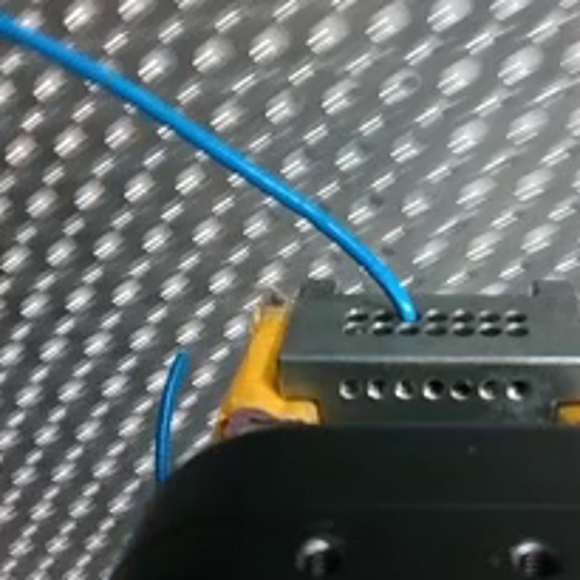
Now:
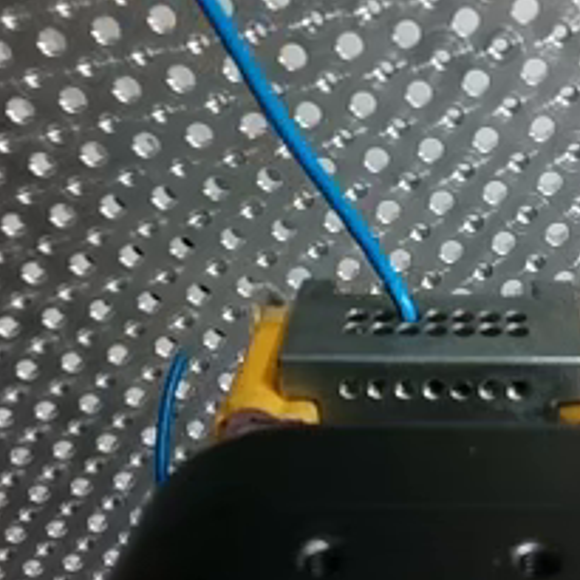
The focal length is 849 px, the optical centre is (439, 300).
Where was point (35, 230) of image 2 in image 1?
[314, 173]
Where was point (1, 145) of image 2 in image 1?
[289, 79]
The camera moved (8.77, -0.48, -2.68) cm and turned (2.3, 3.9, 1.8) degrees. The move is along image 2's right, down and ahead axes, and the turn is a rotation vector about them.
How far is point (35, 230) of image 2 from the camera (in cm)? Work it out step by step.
Same point in image 1: (314, 173)
Lens distortion: small
With the camera's turn undone = (314, 173) rotated by (-2.3, -3.9, -1.8) degrees = (252, 211)
Disparity in x = 252 - 35 = 217 px
Pixels from centre = 252 - 439 = -187 px
Depth = (focal length × move right - pixels from centre × move ahead) / disparity = (849 × 8.77 - (-187) × (-2.68)) / 217 = (7445.73 - 501.16) / 217 = 6944.57 / 217 = 32.0 cm
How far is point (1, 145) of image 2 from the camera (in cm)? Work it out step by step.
Same point in image 1: (289, 79)
Lens distortion: small
With the camera's turn undone = (289, 79) rotated by (-2.3, -3.9, -1.8) degrees = (224, 118)
Disparity in x = 224 - 1 = 223 px
Pixels from centre = 224 - 439 = -215 px
Depth = (focal length × move right - pixels from centre × move ahead) / disparity = (849 × 8.77 - (-215) × (-2.68)) / 223 = (7445.73 - 576.2) / 223 = 6869.53 / 223 = 30.8 cm
